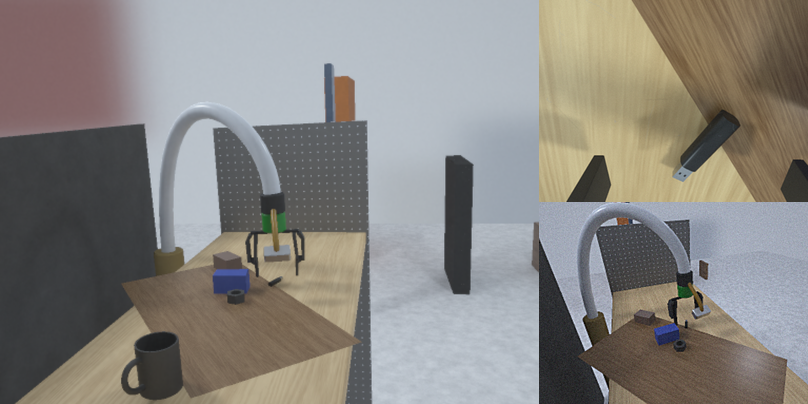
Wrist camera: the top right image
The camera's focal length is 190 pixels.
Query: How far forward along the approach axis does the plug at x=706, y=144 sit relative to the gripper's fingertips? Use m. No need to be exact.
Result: around 0.01 m
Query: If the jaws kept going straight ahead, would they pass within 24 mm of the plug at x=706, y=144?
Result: yes
